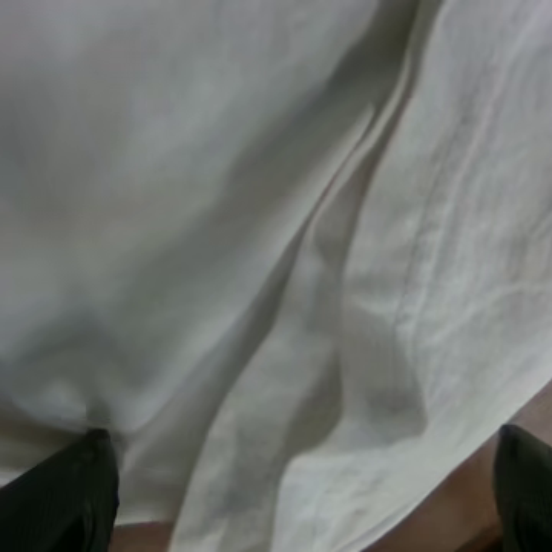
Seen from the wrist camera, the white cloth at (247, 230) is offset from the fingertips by 10 mm to the left.
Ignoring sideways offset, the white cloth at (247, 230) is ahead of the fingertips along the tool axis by 17 mm.
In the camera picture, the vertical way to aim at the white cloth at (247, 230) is up.
